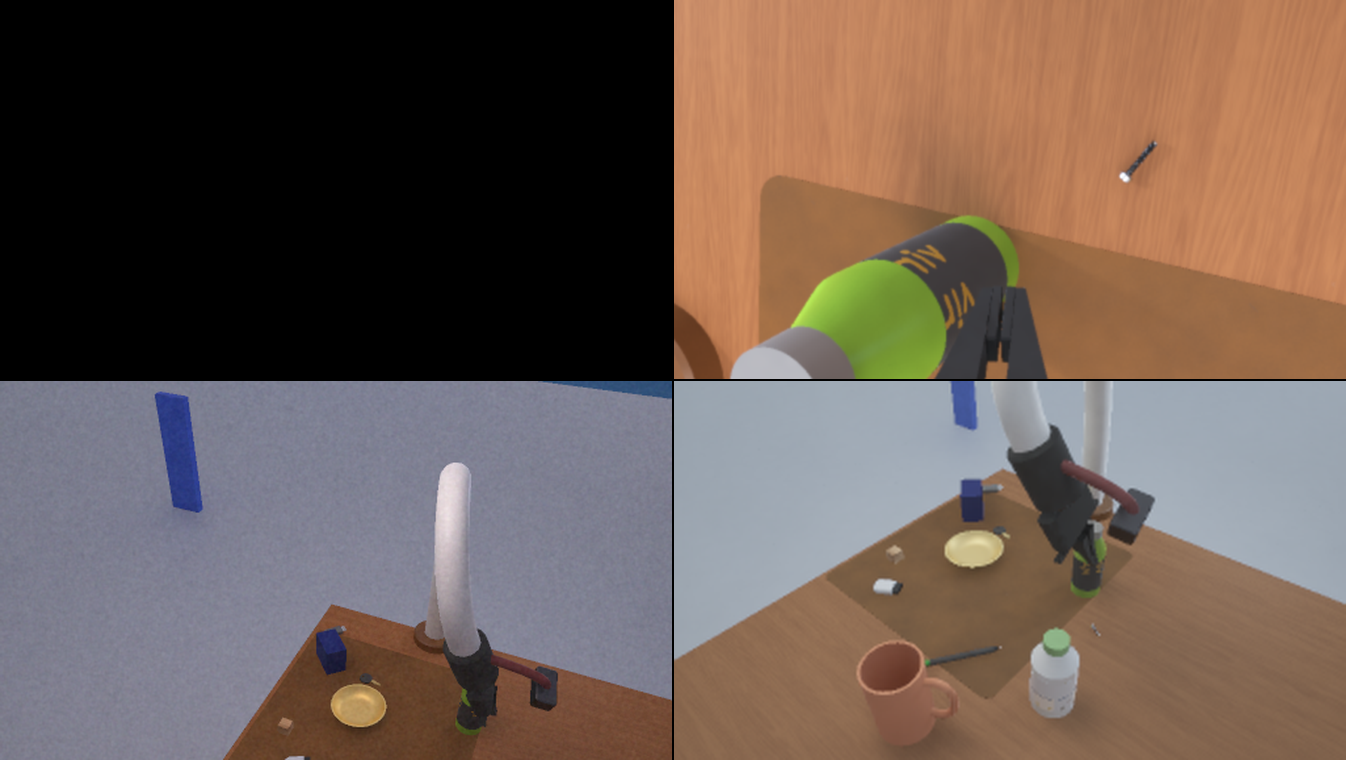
The distance between the lens and the bolt located at (1137, 162) is 20.7 cm.
The distance between the lens and the bottle located at (870, 334) is 15.0 cm.
The distance between the lens and the spot at (706, 235) is 30.8 cm.
The distance between the lens and the spot at (788, 170) is 27.8 cm.
